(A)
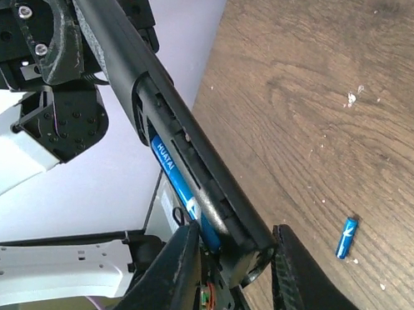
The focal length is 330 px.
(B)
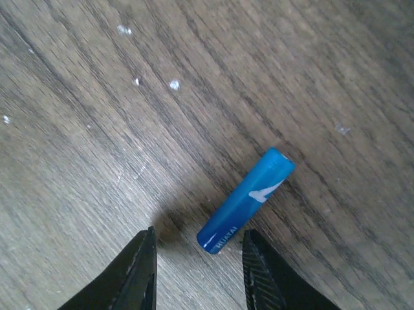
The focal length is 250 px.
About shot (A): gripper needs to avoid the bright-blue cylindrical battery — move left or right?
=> left
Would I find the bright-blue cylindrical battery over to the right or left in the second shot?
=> right
